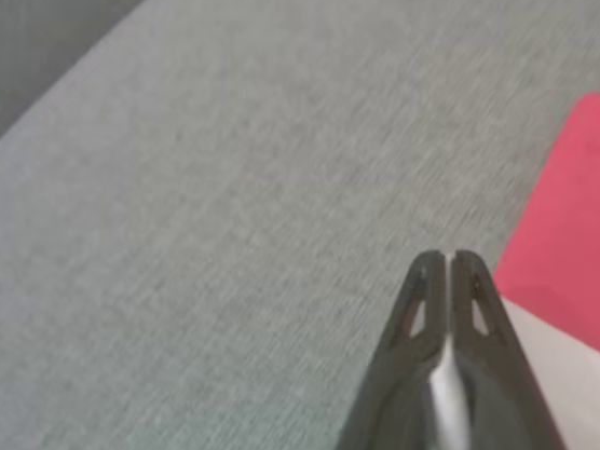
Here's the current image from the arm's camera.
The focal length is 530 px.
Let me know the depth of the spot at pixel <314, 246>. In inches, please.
approx. 5.9 in
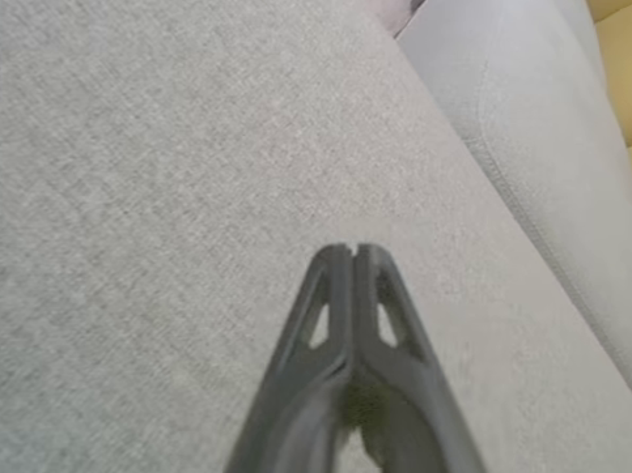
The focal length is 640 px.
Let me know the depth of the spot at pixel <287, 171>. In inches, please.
approx. 8.9 in
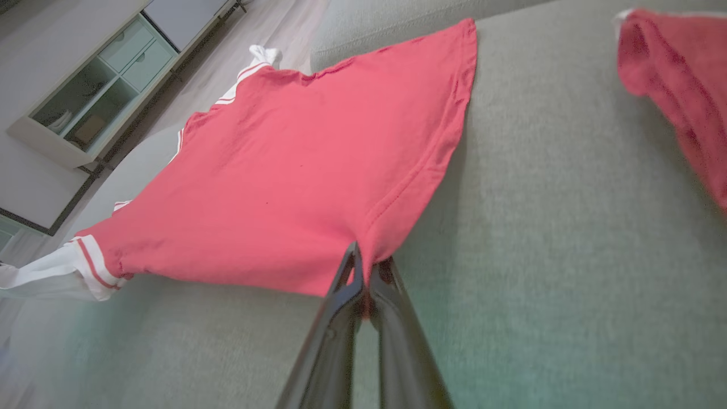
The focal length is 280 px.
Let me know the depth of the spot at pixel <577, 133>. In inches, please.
approx. 6.6 in
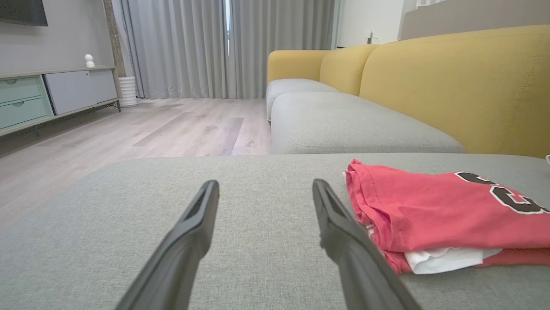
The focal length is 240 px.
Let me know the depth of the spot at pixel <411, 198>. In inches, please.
approx. 10.6 in
